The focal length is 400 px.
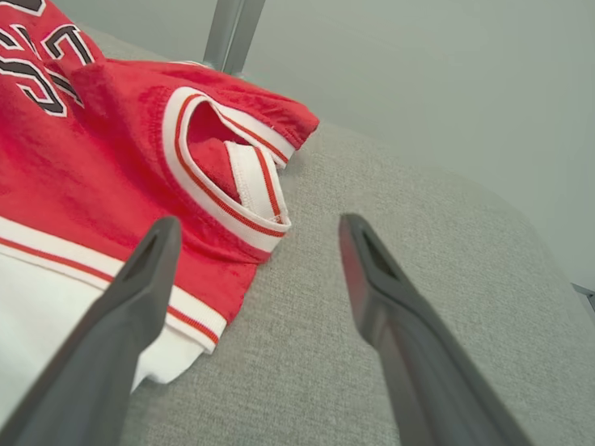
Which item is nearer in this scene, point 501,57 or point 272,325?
point 272,325

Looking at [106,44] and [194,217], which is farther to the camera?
[106,44]

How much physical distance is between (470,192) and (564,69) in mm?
405

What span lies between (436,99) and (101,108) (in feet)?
2.09

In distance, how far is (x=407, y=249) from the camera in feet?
1.01

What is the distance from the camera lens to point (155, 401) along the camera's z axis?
166 millimetres

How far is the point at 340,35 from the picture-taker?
2.136ft

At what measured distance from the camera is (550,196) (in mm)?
836

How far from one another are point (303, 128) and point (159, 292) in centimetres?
21.9

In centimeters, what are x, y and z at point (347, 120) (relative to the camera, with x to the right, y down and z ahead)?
(9.3, -19.1, 75.1)

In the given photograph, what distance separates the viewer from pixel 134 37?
0.66m

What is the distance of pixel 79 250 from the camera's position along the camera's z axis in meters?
0.18

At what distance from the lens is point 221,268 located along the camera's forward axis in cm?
21.4

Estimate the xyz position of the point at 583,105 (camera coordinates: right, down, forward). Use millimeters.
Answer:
(480, -200, 711)

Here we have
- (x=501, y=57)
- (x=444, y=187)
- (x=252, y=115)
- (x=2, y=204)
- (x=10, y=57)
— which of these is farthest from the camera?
(x=501, y=57)

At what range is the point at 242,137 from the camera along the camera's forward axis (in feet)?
0.79

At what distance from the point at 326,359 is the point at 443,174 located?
0.972ft

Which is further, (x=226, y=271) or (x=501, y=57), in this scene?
(x=501, y=57)

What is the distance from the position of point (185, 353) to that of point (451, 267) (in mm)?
218

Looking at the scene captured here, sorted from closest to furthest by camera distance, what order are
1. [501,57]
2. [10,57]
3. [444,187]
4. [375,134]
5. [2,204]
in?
[2,204] → [10,57] → [444,187] → [501,57] → [375,134]

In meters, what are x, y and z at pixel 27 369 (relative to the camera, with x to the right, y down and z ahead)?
(-0.103, 0.057, 0.144)

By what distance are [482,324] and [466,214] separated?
0.14 m

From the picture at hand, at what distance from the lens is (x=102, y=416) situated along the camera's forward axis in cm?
6.3
